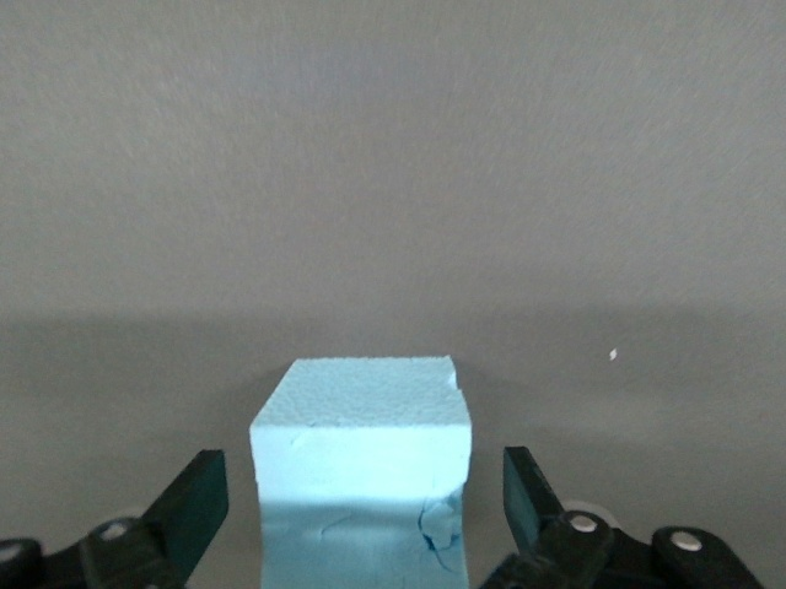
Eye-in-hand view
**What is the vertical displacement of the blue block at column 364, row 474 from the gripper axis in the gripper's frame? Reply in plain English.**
In the end effector frame, the vertical misalignment between the approach axis and the blue block at column 364, row 474 is 0.7 in up.

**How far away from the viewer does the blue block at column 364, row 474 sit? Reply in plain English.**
The blue block at column 364, row 474 is at a depth of 5.1 in.

